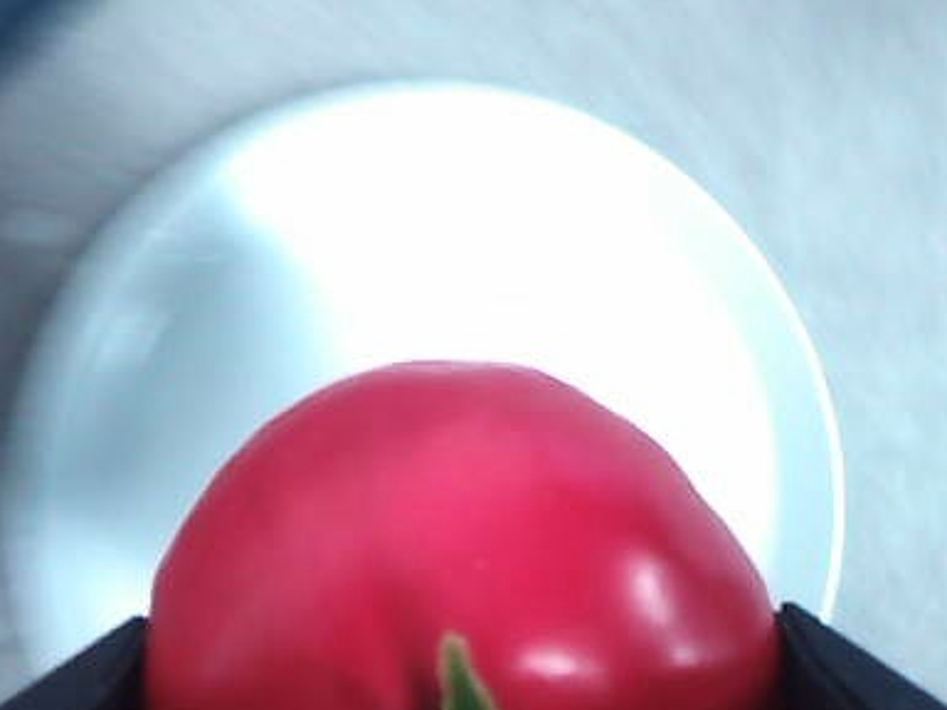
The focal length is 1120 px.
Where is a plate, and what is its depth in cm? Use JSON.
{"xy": [366, 225], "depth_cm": 27.4}
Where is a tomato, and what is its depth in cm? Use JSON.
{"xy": [420, 501], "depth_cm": 11.6}
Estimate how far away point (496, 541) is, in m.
0.113
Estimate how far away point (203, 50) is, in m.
0.277
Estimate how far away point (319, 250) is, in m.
0.271
